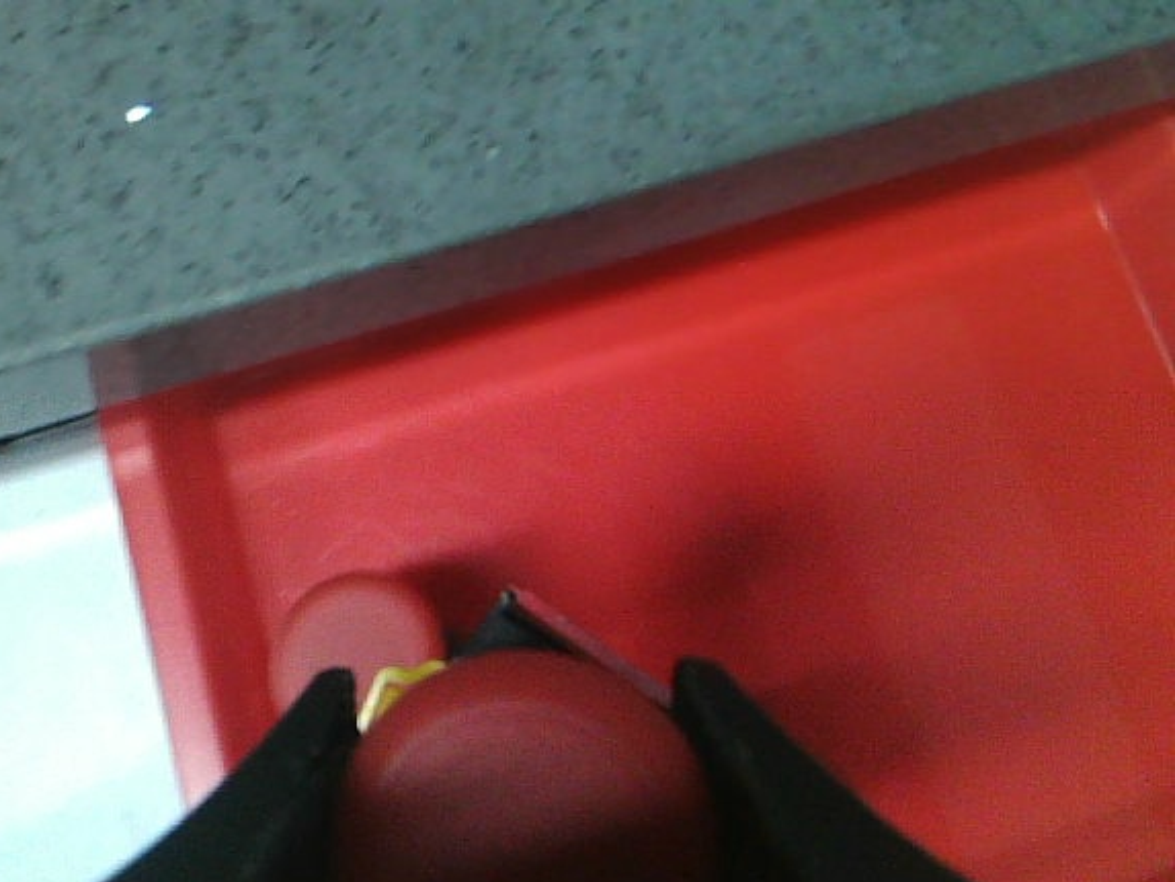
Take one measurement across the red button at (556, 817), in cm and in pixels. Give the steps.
True span: about 3.3 cm
Edges: (339, 817), (712, 817)
Span in pixels = 712 - 339 = 373 px
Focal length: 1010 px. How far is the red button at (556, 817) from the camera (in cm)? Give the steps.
Distance from the camera = focal length * true span / span in pixels = 1010 * 3.3 / 373 = 8.9 cm
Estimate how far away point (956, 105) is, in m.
0.234
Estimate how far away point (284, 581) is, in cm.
29.5
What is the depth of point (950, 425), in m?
0.305
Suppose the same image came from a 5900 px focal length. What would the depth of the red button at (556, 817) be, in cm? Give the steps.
Distance from the camera = focal length * true span / span in pixels = 5900 * 3.3 / 373 = 52.2 cm
